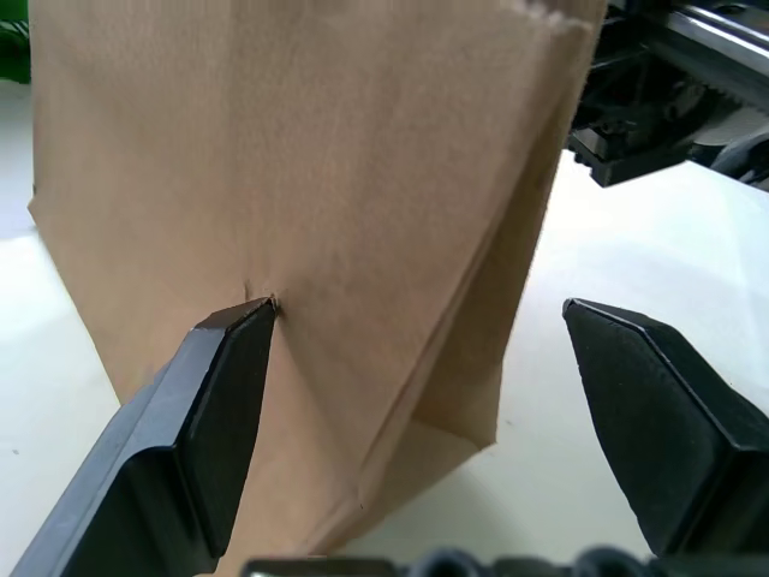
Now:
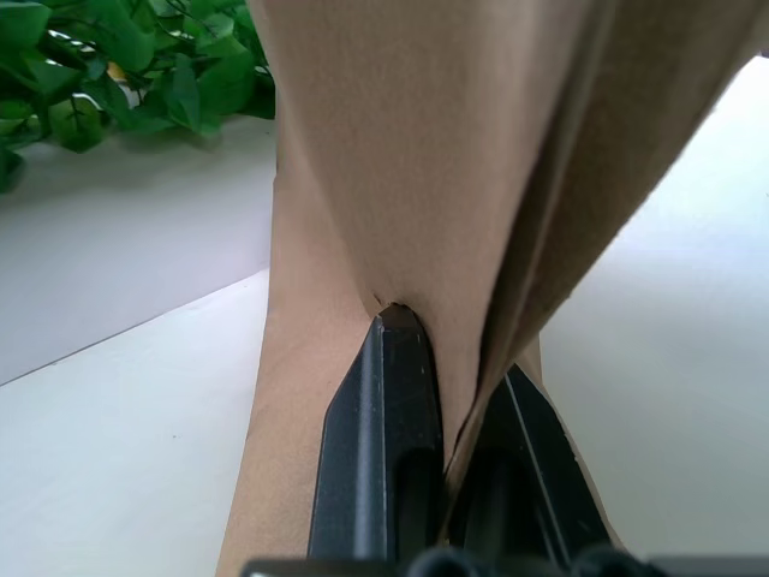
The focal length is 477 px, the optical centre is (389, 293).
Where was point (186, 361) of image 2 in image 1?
out of view
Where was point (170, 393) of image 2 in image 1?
out of view
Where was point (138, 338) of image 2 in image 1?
out of view
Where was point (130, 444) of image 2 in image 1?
out of view
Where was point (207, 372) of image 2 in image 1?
out of view
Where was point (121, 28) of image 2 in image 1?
out of view
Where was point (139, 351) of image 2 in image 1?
out of view
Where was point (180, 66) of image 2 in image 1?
out of view
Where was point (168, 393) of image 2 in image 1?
out of view
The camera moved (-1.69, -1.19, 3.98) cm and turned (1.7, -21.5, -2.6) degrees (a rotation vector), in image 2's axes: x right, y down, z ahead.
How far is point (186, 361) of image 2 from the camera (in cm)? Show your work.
In image 1: out of view, so can't triangulate
Depth: about 16.9 cm
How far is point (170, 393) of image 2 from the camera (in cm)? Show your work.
In image 1: out of view, so can't triangulate
Depth: about 15.9 cm
